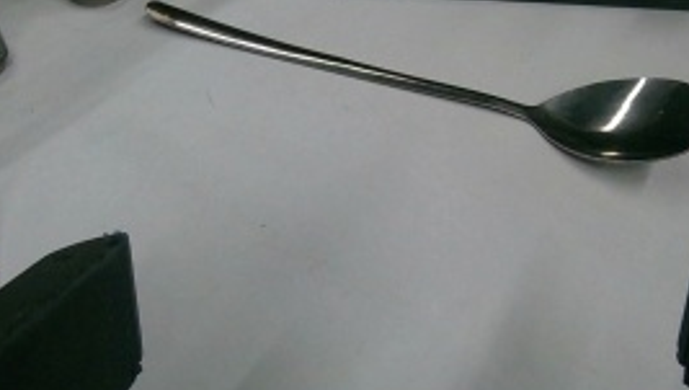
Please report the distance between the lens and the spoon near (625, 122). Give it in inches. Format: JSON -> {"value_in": 6.6}
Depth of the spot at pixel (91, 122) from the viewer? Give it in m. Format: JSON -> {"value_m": 0.164}
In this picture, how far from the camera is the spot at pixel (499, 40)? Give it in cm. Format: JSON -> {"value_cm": 21.0}
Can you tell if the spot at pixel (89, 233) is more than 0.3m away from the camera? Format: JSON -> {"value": false}
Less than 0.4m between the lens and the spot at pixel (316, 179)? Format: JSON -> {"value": true}
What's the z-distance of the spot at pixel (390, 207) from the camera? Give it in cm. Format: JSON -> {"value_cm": 15.7}
